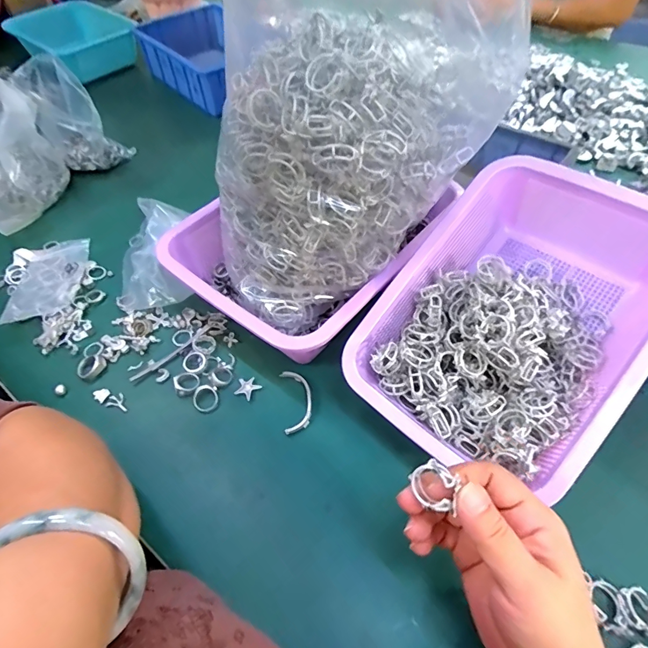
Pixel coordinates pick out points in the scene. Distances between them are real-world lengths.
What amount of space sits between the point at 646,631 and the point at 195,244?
0.502 metres

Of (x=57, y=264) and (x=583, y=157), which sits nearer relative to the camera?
(x=57, y=264)

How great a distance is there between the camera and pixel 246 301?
0.407 m

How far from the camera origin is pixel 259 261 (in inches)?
15.16

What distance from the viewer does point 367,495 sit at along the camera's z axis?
33.9cm

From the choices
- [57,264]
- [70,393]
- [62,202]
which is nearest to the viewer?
[70,393]

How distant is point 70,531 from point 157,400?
25.1 centimetres

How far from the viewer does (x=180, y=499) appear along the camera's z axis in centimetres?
34.9

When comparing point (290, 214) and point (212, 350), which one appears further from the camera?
point (212, 350)

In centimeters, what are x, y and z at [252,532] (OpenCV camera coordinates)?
(-5.8, 16.8, 33.6)

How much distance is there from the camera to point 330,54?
26.5cm

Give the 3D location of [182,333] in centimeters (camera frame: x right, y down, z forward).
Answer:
(-15.5, 1.0, 45.5)

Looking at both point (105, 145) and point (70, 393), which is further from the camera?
point (105, 145)

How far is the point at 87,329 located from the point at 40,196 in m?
0.255

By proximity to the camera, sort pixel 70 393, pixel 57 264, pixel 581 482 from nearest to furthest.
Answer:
pixel 581 482 → pixel 70 393 → pixel 57 264

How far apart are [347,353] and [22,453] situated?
23.4 cm

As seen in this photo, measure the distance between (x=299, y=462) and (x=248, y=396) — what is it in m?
0.084

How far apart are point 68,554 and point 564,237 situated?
0.451 metres

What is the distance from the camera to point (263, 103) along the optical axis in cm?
28.1

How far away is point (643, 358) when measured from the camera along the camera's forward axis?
0.297m

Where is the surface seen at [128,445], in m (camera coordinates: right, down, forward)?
(-0.181, 0.112, 0.384)

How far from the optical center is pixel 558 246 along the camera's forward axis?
41.8 centimetres

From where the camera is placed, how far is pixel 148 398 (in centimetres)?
41.0
